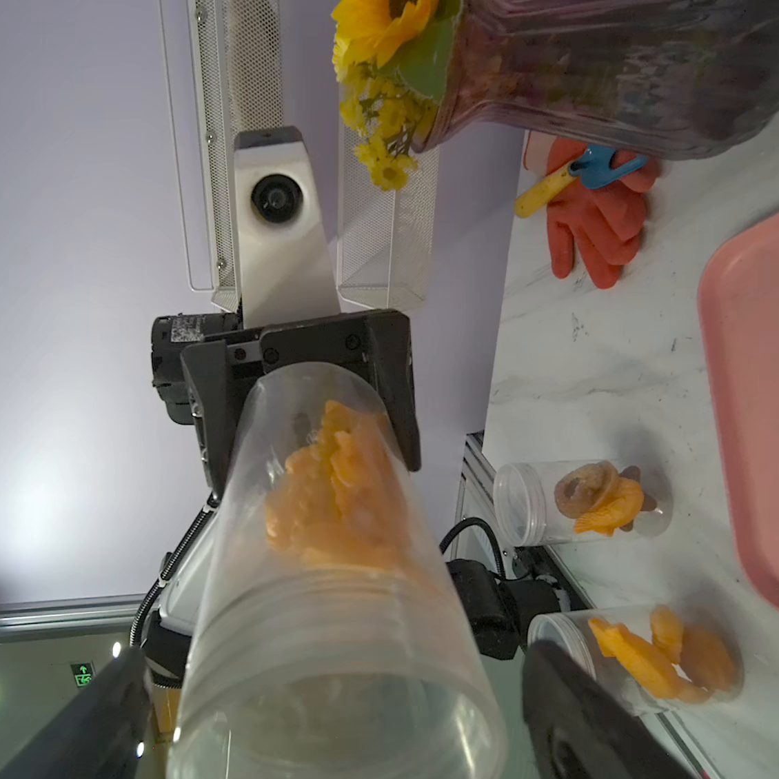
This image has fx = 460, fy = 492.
Prompt: If the arm on the image's left takes whichever of the two is further left, which does it take, the sunflower at pixel (x=373, y=32) or the jar at pixel (x=668, y=78)?
Response: The sunflower

Prompt: In a photo editor, should I drag the jar at pixel (x=668, y=78) right or left to bring it horizontally closer to the sunflower at pixel (x=373, y=32)?
Response: Left

